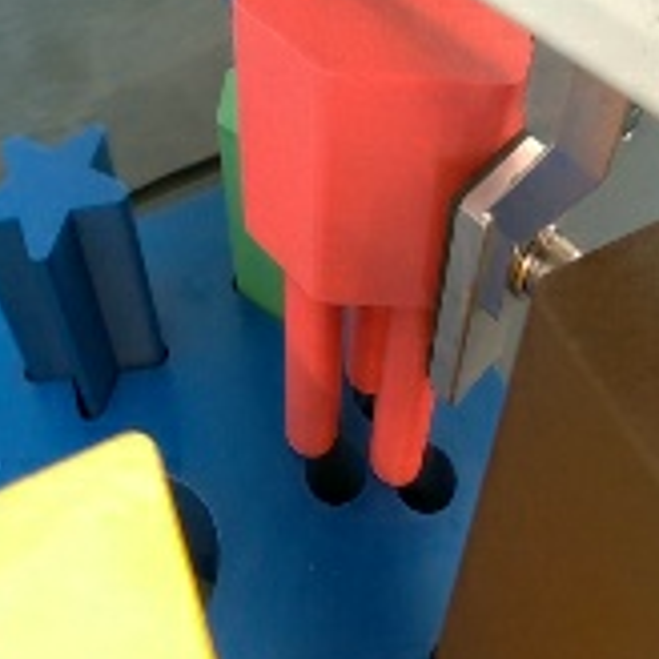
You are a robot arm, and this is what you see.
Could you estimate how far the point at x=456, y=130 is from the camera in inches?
4.8 inches
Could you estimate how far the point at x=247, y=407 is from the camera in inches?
7.8 inches
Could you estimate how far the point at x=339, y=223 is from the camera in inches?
5.3 inches
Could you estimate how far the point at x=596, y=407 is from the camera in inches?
3.0 inches
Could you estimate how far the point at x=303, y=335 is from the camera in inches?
6.8 inches
